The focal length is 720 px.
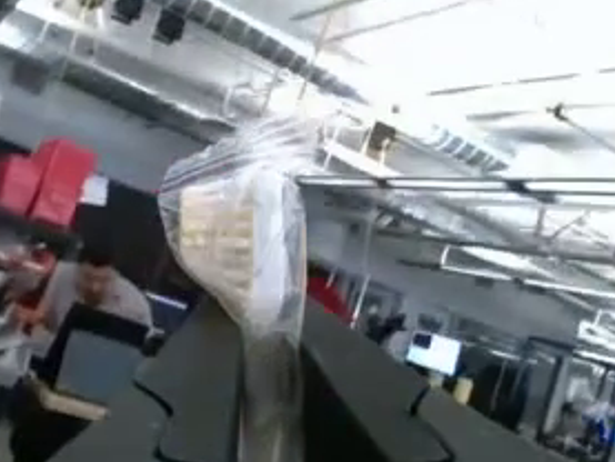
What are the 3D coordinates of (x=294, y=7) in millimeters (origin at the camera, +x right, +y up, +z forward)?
(-90, 1310, 4190)

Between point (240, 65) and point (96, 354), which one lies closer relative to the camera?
point (96, 354)

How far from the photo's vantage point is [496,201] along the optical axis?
5437 mm

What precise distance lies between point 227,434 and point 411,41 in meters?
4.451

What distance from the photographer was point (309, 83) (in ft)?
15.447

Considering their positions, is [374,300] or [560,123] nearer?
[560,123]

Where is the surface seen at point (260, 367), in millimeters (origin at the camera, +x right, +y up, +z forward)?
(-6, -17, 91)

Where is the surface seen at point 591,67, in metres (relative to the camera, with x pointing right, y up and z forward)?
(1.526, 0.900, 4.180)

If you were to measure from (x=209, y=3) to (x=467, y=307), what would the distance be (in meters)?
2.890

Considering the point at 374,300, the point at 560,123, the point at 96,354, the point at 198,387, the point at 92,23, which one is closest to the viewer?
the point at 198,387

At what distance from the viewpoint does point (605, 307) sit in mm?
5682

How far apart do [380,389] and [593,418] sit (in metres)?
5.780

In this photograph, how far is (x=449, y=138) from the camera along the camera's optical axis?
4.959 metres

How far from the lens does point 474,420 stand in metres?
0.070

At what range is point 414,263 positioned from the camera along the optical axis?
540.6cm

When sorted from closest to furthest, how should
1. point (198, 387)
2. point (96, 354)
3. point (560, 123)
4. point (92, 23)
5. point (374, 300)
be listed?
point (198, 387) < point (96, 354) < point (92, 23) < point (560, 123) < point (374, 300)

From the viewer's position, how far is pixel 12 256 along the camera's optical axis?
6.194ft

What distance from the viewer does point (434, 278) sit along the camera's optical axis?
5428mm

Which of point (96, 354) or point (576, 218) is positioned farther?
point (576, 218)

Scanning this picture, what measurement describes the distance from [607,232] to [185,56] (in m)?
3.342

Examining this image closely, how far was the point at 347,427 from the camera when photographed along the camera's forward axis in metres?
0.072

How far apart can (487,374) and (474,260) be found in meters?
0.806

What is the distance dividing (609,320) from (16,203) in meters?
4.813
